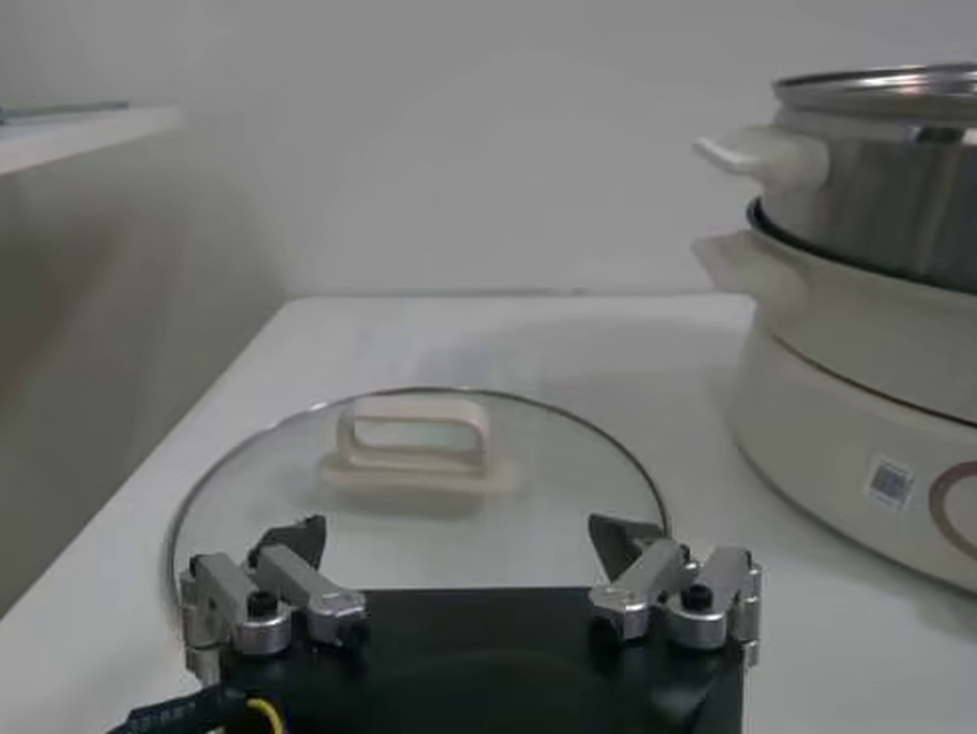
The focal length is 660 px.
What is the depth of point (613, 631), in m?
0.149
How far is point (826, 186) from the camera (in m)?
0.302
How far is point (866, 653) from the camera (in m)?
0.283
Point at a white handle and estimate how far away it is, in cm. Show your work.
Location: (766, 154)
Edges: (702, 157), (828, 157)
Apparent span = 828 - 702 = 126 px
Actual span ≈ 5.8 cm
Distance = focal length * actual span / apparent span = 660 * 5.8 / 126 = 30.4 cm
